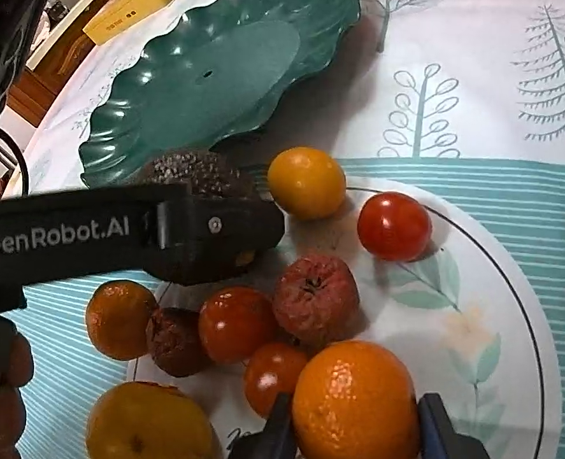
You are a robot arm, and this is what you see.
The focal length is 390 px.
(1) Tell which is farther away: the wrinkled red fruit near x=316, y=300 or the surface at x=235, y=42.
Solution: the surface at x=235, y=42
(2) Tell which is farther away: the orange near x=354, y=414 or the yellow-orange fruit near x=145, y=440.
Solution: the yellow-orange fruit
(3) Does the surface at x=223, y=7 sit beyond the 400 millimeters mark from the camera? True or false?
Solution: false
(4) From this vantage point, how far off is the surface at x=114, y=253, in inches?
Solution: roughly 3.2 inches
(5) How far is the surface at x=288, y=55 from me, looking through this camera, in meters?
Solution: roughly 0.249 meters
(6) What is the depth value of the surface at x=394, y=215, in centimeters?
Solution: roughly 13.5 centimeters
